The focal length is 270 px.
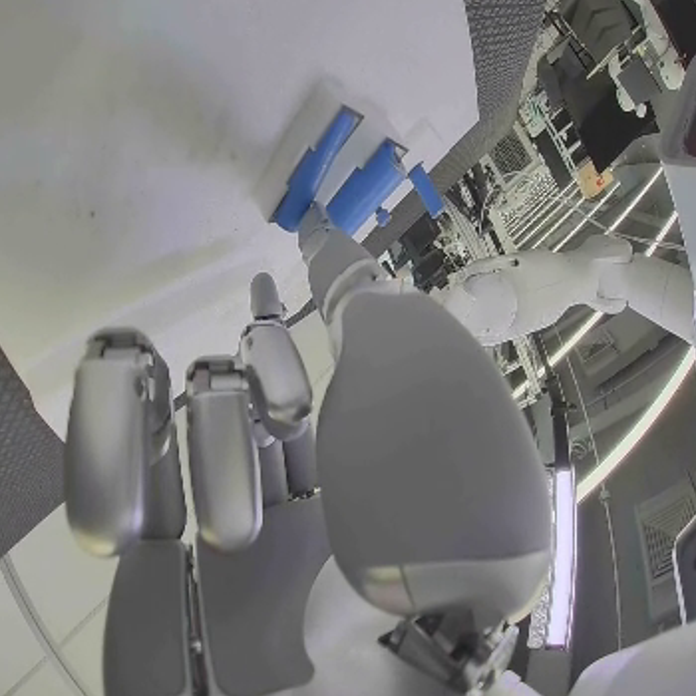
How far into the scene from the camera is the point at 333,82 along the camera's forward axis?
82 mm

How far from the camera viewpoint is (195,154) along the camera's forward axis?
66mm

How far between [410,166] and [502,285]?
0.225 metres

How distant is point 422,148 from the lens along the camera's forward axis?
20.7cm

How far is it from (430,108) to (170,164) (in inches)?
6.71

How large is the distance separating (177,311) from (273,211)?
0.248 feet

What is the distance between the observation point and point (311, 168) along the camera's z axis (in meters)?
0.097

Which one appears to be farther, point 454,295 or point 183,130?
point 454,295

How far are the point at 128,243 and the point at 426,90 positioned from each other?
0.169 m

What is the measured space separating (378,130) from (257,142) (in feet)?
0.185

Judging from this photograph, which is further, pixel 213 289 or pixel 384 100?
pixel 213 289

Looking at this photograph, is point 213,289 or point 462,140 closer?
point 213,289

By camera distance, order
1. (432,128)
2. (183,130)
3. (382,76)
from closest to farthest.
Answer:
(183,130), (382,76), (432,128)

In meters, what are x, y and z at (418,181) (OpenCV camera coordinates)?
(0.067, -0.122, 0.223)

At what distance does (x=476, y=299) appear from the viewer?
1.160ft

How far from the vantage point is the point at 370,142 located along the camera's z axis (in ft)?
0.358

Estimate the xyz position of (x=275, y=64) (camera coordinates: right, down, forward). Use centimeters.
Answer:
(-2.1, -6.7, 5.9)

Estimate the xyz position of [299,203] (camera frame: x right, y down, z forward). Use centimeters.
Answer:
(-2.1, -5.0, 10.7)

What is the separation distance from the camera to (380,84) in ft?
0.327

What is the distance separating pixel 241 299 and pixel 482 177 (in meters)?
0.768

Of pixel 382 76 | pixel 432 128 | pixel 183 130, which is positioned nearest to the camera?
pixel 183 130

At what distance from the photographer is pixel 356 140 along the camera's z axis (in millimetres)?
104

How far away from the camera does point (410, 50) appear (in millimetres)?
90
